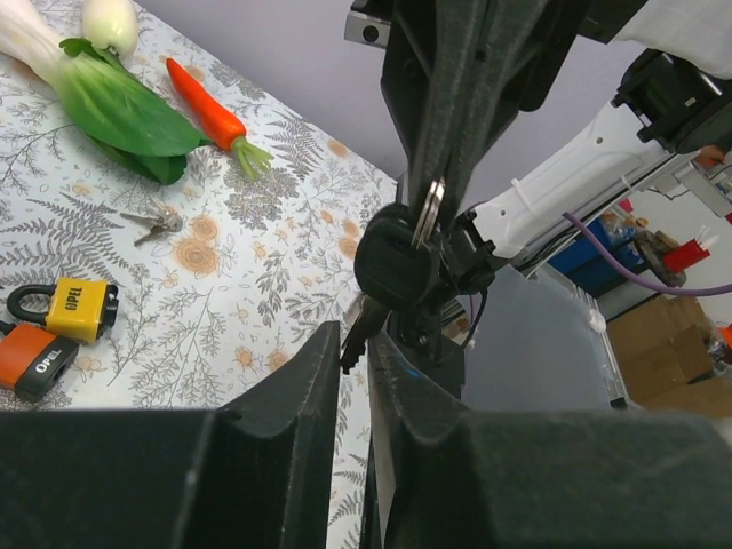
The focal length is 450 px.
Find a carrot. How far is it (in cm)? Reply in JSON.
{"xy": [220, 122], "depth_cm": 54.4}
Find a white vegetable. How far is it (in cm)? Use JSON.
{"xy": [108, 20], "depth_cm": 50.6}
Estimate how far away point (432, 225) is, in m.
0.111
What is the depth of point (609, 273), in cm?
239.7
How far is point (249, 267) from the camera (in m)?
0.492
